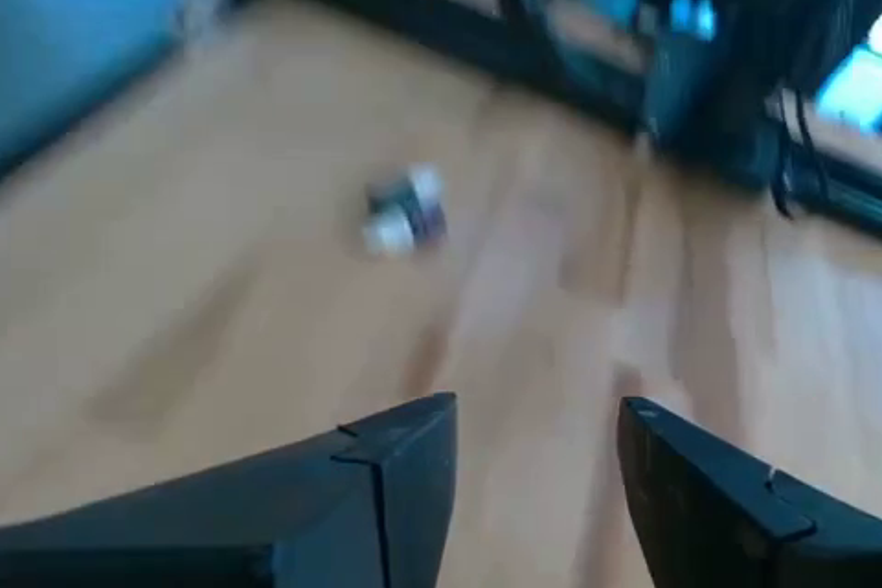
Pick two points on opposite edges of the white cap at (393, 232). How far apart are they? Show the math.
Physical size ≈ 2.6 cm
Edge pixels: (365, 242), (411, 227)
Size in the image = sqrt((411 - 365)^2 + (242 - 227)^2) = 48 px
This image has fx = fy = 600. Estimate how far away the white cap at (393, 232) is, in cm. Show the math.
Distance = focal length * physical size / size in the image = 600 * 2.6 / 48 = 32.5 cm
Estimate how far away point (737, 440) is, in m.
0.317
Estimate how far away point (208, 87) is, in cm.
36.3
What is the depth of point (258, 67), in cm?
38.8
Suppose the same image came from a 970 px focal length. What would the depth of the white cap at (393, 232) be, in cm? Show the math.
Distance = focal length * physical size / size in the image = 970 * 2.6 / 48 = 52.5 cm
